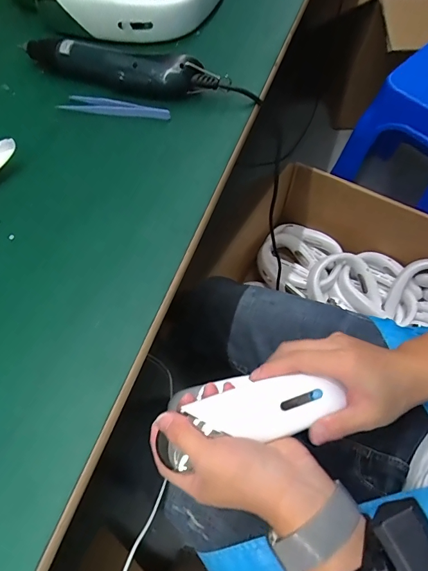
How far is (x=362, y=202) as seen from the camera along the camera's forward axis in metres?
1.033

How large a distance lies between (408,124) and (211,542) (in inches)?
39.03

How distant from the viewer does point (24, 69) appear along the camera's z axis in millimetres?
469

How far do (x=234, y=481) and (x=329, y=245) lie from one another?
3.184ft

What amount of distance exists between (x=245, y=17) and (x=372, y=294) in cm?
82.5

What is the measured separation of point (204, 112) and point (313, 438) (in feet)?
1.157

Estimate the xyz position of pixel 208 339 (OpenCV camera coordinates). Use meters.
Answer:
(-0.009, 0.090, 0.634)

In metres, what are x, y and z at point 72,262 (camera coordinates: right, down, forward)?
(-0.140, -0.023, 0.376)

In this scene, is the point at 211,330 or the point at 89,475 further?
the point at 211,330

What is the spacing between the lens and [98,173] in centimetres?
40.4

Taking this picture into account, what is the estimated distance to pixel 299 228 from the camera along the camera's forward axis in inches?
47.55

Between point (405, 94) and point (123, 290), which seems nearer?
point (123, 290)

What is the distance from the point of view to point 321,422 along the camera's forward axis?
1.029 ft

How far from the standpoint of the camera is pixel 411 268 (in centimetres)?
105.3

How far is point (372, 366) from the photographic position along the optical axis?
1.077 ft

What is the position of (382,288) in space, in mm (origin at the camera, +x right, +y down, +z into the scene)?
(499, 9, 1125)

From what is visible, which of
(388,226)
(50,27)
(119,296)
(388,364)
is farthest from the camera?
(388,226)

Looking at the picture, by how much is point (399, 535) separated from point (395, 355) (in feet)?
0.524

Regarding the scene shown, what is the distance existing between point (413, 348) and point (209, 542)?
0.964ft

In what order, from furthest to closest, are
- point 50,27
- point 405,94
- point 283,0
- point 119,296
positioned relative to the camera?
point 405,94
point 283,0
point 50,27
point 119,296

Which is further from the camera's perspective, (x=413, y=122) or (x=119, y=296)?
(x=413, y=122)

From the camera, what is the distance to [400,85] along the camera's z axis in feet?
3.151

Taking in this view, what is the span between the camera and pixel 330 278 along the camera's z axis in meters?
1.148
